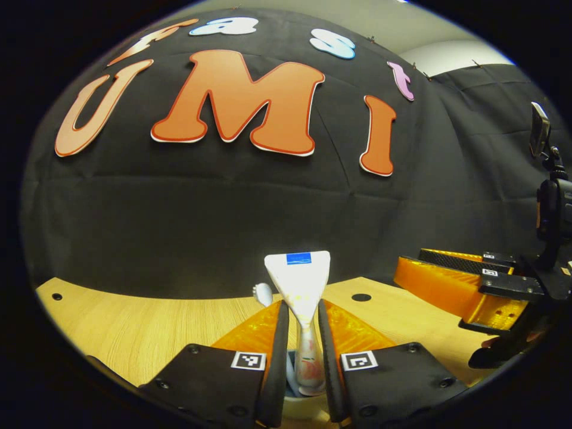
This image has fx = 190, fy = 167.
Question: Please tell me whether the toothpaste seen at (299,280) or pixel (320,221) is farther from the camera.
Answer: Pixel (320,221) is deeper.

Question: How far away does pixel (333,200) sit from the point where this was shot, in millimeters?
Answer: It's about 505 millimeters away.

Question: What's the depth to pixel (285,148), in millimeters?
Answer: Around 431 millimeters.

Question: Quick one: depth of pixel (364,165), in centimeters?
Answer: About 52.3 centimeters from the camera.

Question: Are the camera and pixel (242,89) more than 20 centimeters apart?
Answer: yes

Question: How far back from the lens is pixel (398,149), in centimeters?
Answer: The camera is 58.8 centimeters from pixel (398,149).

